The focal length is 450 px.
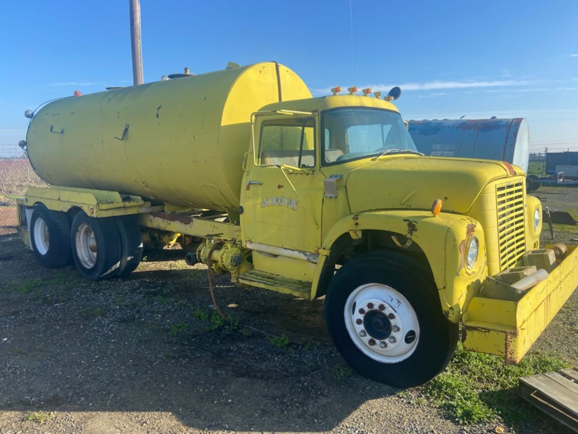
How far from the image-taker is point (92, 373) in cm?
446

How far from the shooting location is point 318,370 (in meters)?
4.44

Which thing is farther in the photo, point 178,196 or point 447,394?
point 178,196

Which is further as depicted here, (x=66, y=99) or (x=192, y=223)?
(x=66, y=99)

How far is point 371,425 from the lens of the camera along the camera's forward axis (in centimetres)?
354

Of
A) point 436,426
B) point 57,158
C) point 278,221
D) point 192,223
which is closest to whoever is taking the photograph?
point 436,426

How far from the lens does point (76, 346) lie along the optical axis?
200 inches

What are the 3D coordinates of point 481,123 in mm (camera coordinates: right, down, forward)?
(6259, -3029, 14656)

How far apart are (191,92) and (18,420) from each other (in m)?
4.39

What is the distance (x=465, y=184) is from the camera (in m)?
3.96

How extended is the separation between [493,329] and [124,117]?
617cm

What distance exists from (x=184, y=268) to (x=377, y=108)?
4.82 meters

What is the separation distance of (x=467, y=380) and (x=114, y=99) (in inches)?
268

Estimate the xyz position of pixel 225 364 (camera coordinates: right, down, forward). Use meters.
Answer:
(-0.65, 1.50, 4.60)

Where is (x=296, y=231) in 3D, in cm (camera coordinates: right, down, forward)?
(8, 16, 496)

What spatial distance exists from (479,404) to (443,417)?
35 cm

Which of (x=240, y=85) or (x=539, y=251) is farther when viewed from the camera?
(x=240, y=85)

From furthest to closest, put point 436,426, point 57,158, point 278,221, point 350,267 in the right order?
point 57,158 > point 278,221 > point 350,267 > point 436,426

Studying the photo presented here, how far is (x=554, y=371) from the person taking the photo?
4199mm

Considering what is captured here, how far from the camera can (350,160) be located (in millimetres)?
4758

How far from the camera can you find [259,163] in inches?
208

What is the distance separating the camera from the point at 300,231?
4.91 metres

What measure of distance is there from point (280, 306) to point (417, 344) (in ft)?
8.89
